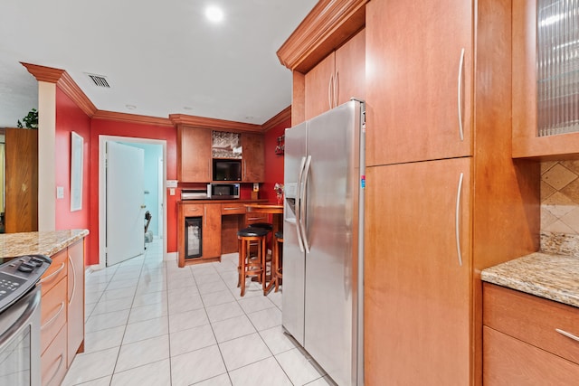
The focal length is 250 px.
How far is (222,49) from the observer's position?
7.19 ft

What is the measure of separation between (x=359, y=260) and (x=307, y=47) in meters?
1.57

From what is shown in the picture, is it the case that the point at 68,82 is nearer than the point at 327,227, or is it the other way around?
the point at 327,227

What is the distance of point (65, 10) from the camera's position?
173 centimetres

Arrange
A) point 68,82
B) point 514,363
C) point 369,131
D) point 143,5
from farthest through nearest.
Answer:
point 68,82 → point 143,5 → point 369,131 → point 514,363

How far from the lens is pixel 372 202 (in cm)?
136

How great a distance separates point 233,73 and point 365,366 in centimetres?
276

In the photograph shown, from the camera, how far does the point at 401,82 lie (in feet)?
3.91

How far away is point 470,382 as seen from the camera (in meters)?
0.94

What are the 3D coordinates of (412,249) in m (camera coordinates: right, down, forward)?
(0.56, 0.26, 1.15)

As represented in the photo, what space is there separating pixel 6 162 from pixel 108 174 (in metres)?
1.22

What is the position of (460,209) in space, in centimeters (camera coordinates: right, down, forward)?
(66, 6, 97)

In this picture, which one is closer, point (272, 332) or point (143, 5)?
point (143, 5)

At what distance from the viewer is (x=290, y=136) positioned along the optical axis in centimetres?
203

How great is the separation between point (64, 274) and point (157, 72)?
206 cm

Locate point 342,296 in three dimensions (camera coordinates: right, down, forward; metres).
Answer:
(0.31, 0.61, 1.46)

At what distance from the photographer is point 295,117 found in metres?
2.22

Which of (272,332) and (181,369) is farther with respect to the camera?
(272,332)

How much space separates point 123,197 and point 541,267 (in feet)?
16.3

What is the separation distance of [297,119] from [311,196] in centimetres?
84

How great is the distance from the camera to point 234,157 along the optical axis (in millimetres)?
4656

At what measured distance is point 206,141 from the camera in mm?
4387

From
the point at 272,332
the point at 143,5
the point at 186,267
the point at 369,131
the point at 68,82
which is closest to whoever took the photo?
the point at 369,131
